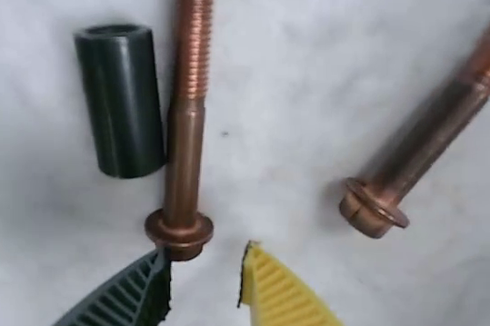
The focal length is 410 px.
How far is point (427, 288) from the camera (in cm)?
14.5
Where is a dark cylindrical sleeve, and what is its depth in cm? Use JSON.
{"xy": [117, 53], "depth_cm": 8.9}
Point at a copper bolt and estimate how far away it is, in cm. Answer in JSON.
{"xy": [177, 226], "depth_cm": 11.5}
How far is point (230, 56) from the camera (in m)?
0.104
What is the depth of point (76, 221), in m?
0.131
